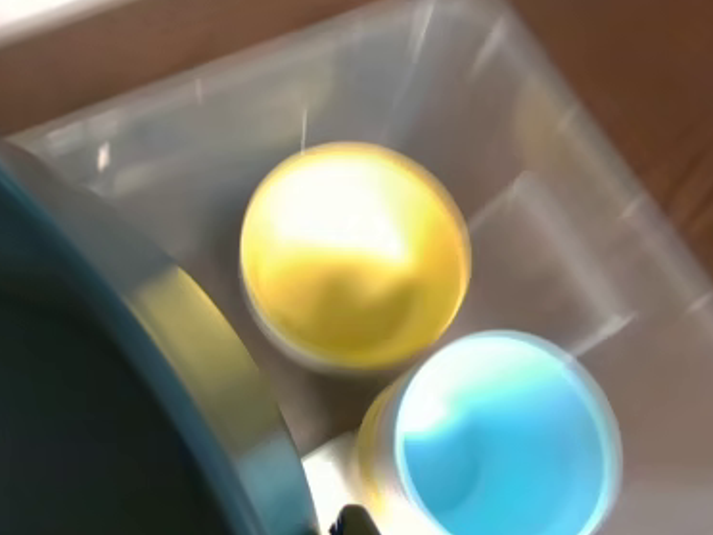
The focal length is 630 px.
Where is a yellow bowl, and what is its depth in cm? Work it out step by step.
Position in the image: (353, 231)
Edge pixels: (240, 255), (468, 255)
Size in the image = 468 - 240 = 228 px
Physical size ≈ 12.2 cm
Depth = focal length · physical size / size in the image = 630 · 12.2 / 228 = 33.7 cm
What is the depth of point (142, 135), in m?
0.254
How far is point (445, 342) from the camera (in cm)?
38.7
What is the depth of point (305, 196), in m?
0.341
